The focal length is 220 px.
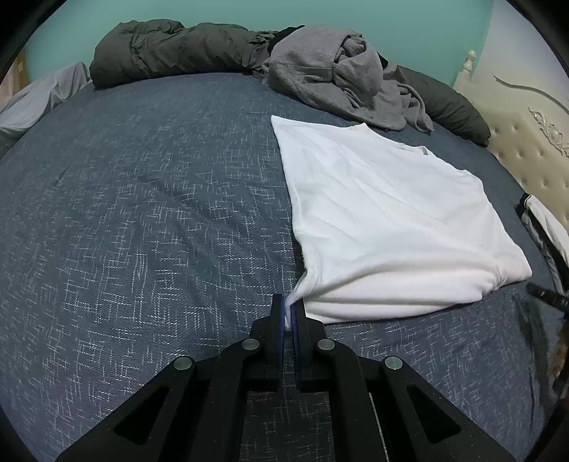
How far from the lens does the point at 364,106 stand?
475 millimetres

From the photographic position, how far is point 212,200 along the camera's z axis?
0.178 meters

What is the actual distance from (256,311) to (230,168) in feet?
0.485

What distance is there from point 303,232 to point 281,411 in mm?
120

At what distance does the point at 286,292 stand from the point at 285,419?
8.6 cm

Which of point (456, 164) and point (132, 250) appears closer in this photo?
point (132, 250)

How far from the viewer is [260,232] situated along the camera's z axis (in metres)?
0.169

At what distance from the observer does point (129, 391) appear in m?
0.080

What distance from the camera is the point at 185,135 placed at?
0.800 ft

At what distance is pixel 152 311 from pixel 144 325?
0.038 ft

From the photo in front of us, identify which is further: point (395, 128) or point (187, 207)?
point (395, 128)

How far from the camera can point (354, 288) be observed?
133 mm

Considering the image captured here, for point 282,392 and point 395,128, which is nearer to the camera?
point 282,392

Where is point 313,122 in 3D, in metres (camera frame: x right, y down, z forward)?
(0.050, -0.207, 0.338)

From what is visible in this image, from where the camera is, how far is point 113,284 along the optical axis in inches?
4.55

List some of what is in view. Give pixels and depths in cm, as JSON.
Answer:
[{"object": "heaped grey hoodie", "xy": [330, 78], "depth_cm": 39.6}]

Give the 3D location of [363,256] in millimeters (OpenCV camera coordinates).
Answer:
(53, 11, 140)

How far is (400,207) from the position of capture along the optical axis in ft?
0.646
